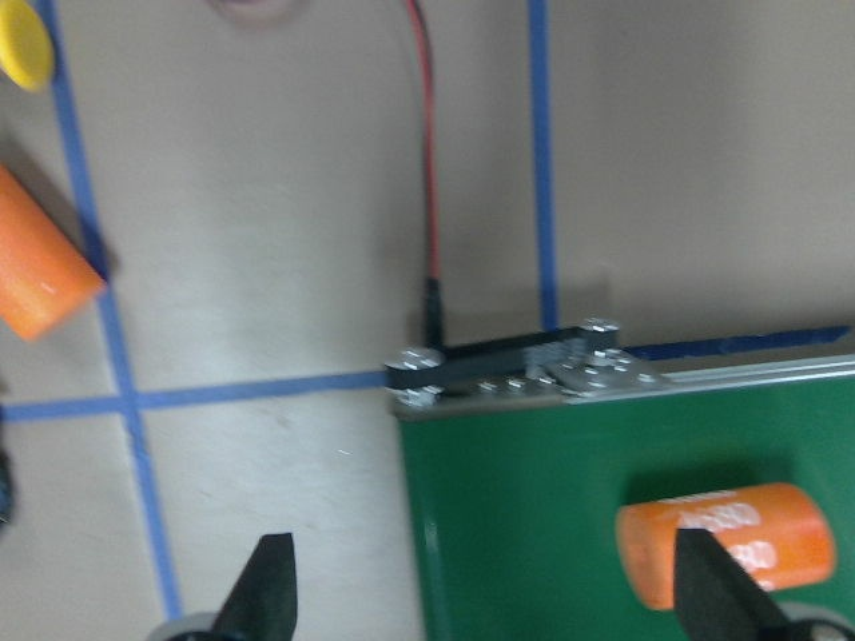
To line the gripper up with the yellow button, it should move 20cm to the left and 17cm up.
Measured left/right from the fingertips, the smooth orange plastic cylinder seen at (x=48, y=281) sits 20cm to the left.
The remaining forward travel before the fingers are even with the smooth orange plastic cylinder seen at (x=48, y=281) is 15cm.
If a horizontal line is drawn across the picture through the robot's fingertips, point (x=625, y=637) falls below it.
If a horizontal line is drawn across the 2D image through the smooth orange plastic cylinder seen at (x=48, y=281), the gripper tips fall below it.
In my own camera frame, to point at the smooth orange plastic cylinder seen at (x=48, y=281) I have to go up.
